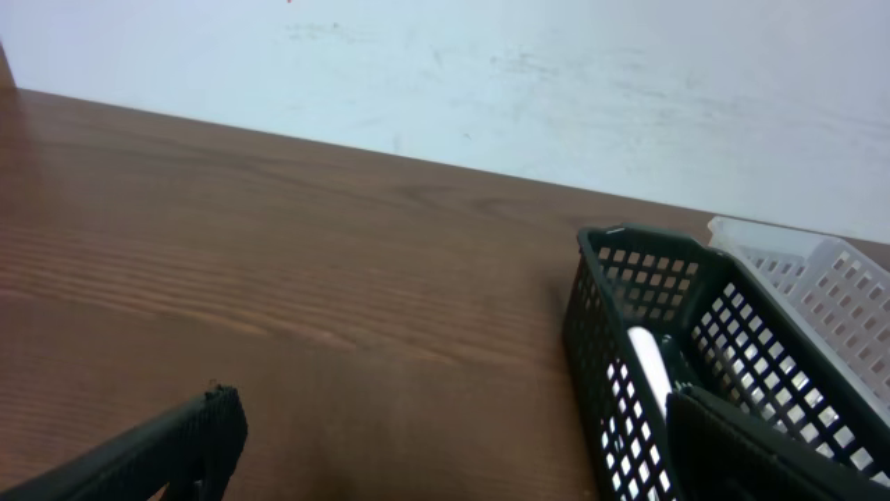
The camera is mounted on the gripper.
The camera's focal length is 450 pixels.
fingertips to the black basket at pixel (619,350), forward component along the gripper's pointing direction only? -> About 129 mm.
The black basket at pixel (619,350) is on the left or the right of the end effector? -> Right for the black basket at pixel (619,350).
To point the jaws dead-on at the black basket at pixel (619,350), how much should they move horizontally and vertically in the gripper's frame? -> It's 95 mm right and 86 mm down in the gripper's frame.
